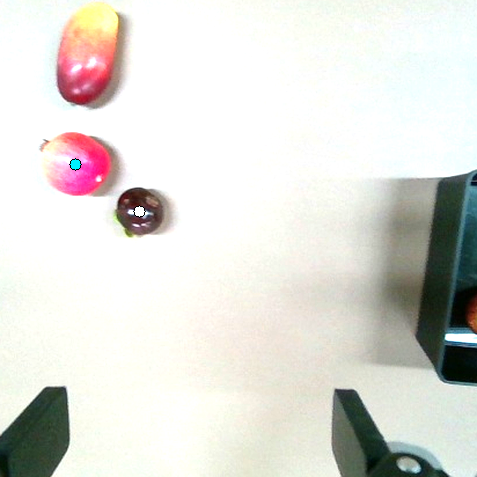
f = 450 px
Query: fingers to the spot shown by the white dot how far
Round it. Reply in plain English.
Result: It measures 41 cm.
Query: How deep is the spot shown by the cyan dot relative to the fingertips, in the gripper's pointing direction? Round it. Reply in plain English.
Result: Roughly 38 cm.
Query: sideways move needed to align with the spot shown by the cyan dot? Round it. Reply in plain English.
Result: Just about 17 cm left.
